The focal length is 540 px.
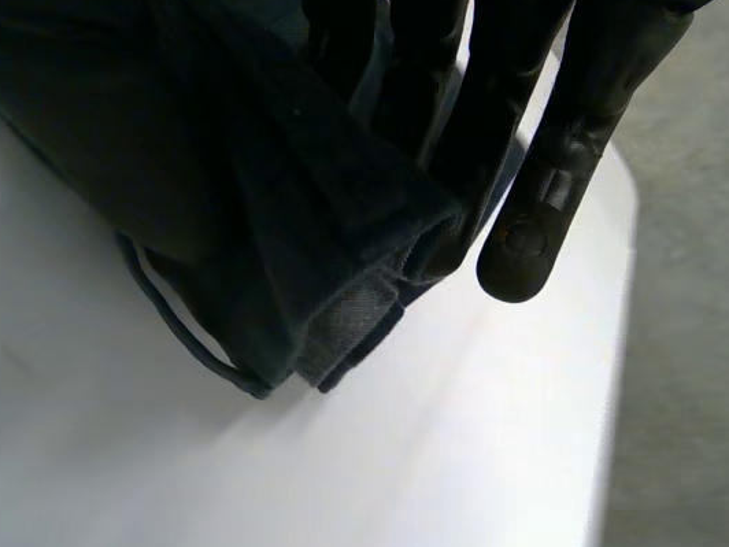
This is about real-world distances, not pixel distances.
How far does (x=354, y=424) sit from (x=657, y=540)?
101.3cm

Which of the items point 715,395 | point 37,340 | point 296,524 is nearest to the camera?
point 37,340

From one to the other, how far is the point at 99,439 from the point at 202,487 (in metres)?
0.033

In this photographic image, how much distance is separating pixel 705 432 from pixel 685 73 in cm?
52.6

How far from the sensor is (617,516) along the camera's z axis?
38.43 inches

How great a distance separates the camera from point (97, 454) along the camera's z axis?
142 millimetres

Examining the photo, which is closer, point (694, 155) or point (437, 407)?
point (437, 407)

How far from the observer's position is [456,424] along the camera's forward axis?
0.247 metres

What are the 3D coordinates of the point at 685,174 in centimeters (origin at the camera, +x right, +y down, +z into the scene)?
(37.8, -11.6, 64.6)

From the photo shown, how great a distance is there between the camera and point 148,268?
0.556 feet

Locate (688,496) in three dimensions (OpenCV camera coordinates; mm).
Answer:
(529, 366, 883)

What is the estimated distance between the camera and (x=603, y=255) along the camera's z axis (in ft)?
1.552

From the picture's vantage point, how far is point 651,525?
3.116 feet

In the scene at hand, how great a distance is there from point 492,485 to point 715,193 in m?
0.563

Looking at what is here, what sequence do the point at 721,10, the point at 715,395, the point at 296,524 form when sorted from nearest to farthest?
1. the point at 296,524
2. the point at 721,10
3. the point at 715,395

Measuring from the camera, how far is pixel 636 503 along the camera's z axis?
94.0 cm

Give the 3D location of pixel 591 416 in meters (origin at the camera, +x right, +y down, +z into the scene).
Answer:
(0.142, 0.089, 0.339)

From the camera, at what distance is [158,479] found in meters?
0.151

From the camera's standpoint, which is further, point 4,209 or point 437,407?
point 437,407

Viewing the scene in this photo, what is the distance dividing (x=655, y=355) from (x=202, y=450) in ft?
2.555

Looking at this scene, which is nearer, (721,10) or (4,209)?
(4,209)

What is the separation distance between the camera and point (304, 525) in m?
0.175

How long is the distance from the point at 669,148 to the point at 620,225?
16.2 centimetres
